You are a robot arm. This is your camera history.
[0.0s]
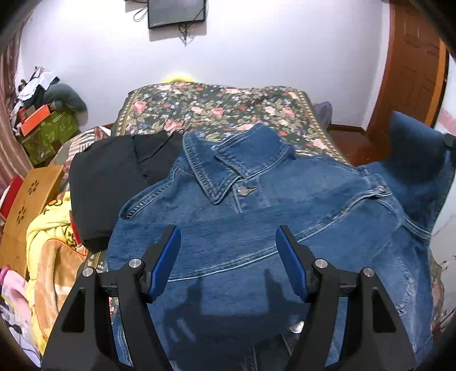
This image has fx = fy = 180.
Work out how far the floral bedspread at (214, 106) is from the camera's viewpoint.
roughly 22.0 inches
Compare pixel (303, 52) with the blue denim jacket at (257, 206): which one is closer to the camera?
the blue denim jacket at (257, 206)
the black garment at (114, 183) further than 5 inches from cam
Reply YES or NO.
YES
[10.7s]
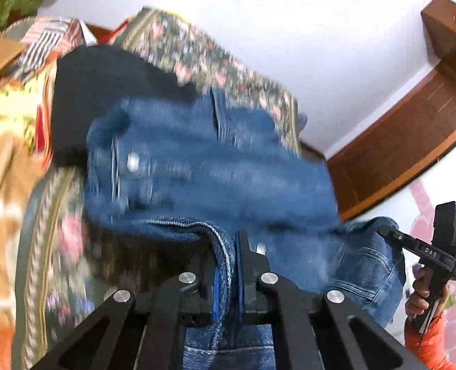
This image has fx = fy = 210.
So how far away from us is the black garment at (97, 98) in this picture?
roughly 10.6 inches
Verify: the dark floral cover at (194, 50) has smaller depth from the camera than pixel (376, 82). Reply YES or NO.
YES
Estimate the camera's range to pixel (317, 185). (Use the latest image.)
roughly 16.7 inches
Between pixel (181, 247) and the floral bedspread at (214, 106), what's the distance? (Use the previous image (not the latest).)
roughly 19.4 inches
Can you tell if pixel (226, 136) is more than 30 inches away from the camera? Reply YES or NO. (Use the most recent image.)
NO
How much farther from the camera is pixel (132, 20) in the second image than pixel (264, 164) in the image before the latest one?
5.5 inches
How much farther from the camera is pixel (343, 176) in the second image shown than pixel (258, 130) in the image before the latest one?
70.2 inches
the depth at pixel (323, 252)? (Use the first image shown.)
roughly 7.0 inches
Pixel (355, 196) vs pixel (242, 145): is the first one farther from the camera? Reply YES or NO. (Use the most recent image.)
YES
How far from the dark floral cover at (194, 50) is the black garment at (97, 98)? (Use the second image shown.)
roughly 16.7 inches
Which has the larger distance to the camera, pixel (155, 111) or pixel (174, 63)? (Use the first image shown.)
pixel (174, 63)
